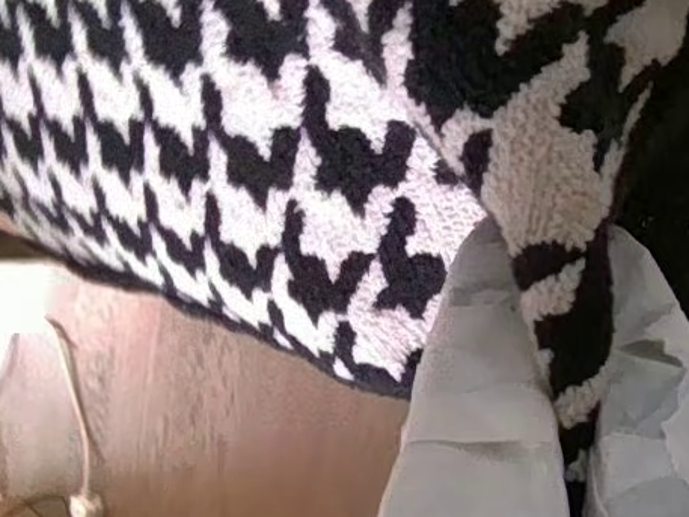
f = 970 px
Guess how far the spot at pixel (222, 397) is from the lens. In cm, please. It's 135.6 centimeters away.
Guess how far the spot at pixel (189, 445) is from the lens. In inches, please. Close to 56.3 inches.
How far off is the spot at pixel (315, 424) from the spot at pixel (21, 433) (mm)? Approximately 934 millimeters.
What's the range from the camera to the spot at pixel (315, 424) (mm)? The camera is 1195 millimeters from the spot at pixel (315, 424).
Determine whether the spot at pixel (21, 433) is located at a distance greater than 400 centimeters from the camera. Nope
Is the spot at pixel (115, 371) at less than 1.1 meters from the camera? Nope
